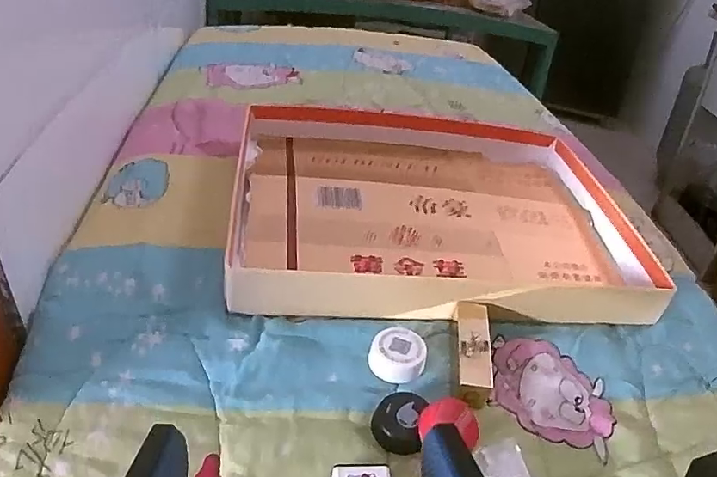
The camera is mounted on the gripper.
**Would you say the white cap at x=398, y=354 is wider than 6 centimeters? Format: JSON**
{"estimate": false}

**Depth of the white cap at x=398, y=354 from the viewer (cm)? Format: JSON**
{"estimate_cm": 26.6}

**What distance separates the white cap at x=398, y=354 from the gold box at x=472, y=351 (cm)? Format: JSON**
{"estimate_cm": 3.9}

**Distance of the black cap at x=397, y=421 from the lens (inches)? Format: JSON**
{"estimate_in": 9.3}

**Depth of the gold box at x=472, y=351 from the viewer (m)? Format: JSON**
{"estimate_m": 0.265}

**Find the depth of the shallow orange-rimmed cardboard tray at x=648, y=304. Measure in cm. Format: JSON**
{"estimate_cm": 30.1}

